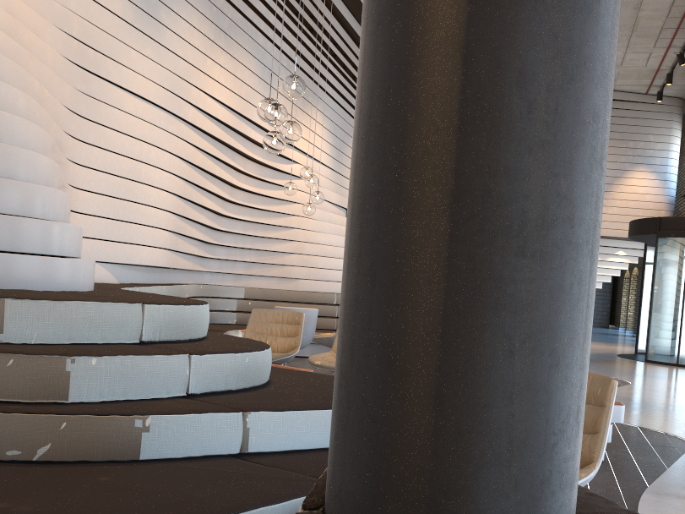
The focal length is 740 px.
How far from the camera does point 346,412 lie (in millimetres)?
1042

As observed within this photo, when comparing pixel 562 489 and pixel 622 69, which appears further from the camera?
pixel 622 69

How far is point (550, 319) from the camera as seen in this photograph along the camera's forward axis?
3.17ft

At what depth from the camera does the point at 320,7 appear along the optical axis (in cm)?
1125

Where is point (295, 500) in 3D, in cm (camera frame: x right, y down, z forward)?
(-15, 77, 230)

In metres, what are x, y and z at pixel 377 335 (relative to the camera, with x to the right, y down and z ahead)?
(0.05, 0.11, 1.00)

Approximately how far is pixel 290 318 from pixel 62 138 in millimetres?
2679

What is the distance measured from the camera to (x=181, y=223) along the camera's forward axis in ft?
25.4

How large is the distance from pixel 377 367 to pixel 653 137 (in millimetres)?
19048

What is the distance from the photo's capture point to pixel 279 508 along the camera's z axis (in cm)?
224

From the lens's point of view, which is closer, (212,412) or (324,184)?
(212,412)

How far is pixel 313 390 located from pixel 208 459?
2.59 ft

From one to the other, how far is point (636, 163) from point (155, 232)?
14.6m

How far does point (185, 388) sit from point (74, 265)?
1.20m

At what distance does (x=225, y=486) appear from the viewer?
2.35m

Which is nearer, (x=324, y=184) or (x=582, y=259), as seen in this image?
(x=582, y=259)

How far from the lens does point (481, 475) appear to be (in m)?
0.94

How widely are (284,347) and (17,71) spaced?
3.46 meters

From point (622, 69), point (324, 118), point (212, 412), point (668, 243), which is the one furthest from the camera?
point (622, 69)

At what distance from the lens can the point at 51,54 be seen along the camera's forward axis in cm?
524

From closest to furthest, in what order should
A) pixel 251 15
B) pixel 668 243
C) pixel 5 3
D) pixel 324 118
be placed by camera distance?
pixel 5 3
pixel 251 15
pixel 324 118
pixel 668 243

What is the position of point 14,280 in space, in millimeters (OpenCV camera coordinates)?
(-1504, 108, 3414)

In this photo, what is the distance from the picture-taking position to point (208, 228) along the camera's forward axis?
9.18 metres
